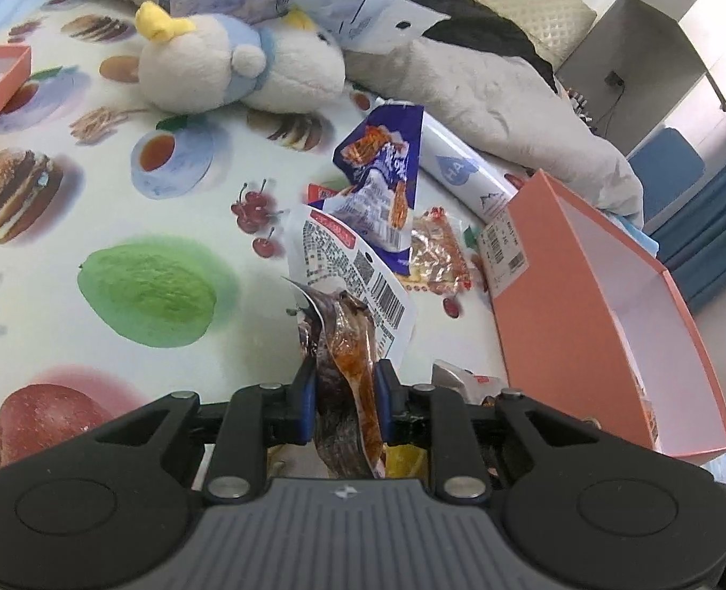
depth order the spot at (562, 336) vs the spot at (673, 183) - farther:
The spot at (673, 183)
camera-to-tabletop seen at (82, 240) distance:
21.6 cm
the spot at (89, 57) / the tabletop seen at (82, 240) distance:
26.8 cm
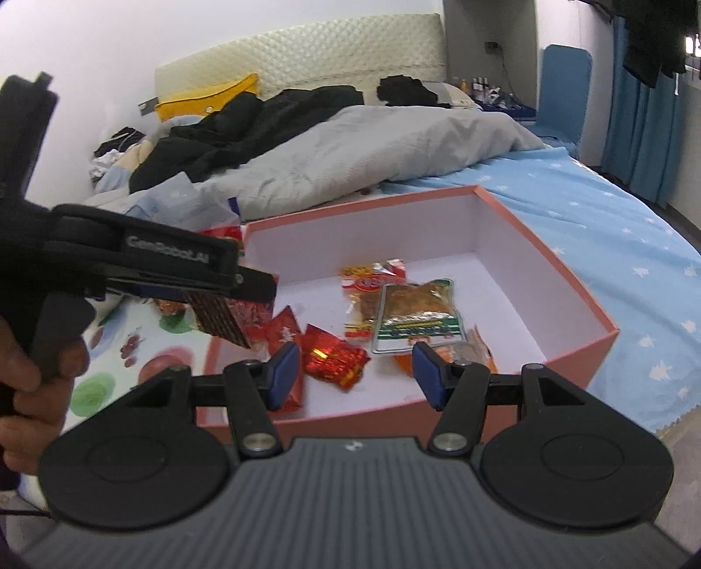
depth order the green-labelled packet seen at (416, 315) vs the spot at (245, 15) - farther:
The spot at (245, 15)
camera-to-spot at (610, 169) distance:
175.3 cm
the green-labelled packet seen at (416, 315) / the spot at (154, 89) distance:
220.7 cm
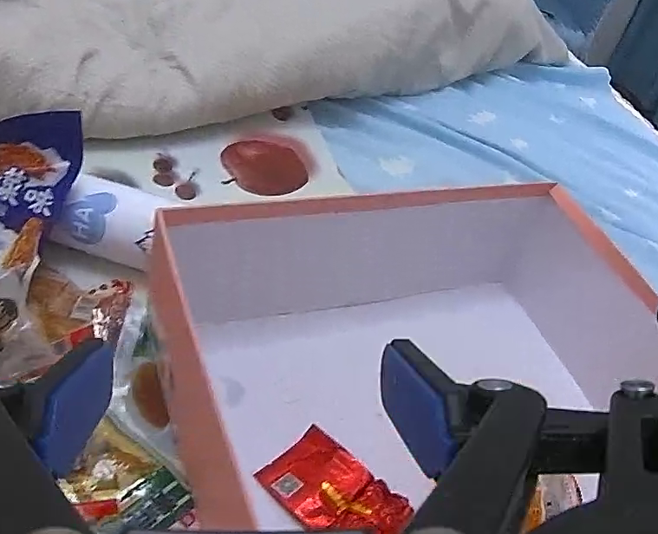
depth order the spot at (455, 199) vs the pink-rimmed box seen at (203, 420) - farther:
The spot at (455, 199)
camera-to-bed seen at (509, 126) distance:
81.3 cm
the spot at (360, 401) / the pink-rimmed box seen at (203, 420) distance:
16.8 cm
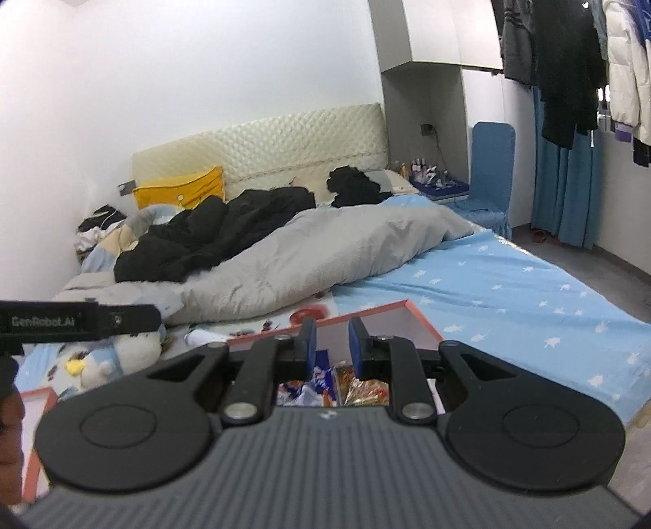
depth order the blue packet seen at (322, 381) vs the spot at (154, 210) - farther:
The spot at (154, 210)
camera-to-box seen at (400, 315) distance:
53.1 cm
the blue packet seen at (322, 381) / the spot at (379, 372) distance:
44.3 cm
